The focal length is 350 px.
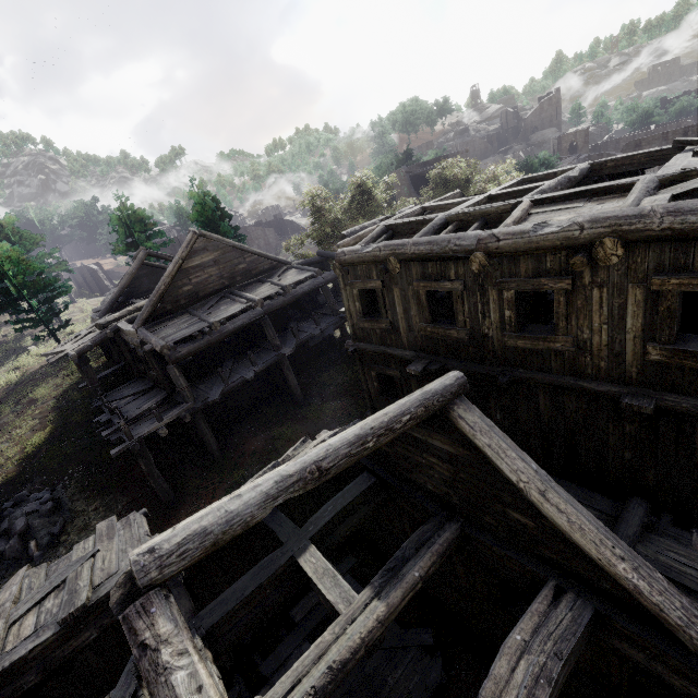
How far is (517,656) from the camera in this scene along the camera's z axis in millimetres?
4543

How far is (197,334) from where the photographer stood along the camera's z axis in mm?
14516

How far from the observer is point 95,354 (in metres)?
27.9

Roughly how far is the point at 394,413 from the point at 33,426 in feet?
80.6

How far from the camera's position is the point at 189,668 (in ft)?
10.3

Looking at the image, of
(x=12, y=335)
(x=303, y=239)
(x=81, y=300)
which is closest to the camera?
(x=303, y=239)

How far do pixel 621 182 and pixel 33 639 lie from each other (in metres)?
14.1

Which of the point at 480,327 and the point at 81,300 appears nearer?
the point at 480,327

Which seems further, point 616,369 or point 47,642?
point 47,642

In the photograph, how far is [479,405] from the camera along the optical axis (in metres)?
8.70

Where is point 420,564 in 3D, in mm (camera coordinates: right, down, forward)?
(1231, 3713, 6016)

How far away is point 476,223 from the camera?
8656 millimetres

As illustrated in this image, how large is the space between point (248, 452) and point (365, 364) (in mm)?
8072

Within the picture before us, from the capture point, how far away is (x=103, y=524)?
9836 millimetres

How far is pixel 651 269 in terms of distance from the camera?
5133 mm

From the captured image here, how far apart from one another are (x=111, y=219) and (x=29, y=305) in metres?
15.1

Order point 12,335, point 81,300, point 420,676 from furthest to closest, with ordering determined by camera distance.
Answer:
point 81,300 > point 12,335 > point 420,676

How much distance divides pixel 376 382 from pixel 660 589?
25.7 ft

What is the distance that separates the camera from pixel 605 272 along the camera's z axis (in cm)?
555

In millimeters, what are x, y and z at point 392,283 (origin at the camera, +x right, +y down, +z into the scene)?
(1117, -1710, 9047)

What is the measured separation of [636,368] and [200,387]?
1518 centimetres

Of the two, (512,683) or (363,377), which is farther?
(363,377)

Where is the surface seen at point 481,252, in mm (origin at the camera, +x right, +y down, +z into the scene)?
(2606, -1898, 6863)
